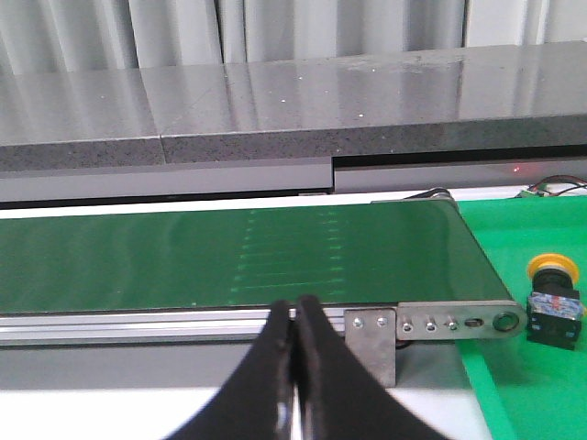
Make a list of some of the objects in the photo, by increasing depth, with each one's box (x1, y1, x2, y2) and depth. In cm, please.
green mat: [458, 197, 587, 440], 30.7 cm
black and yellow device: [527, 253, 584, 350], 33.6 cm
green conveyor belt: [0, 200, 508, 314], 35.5 cm

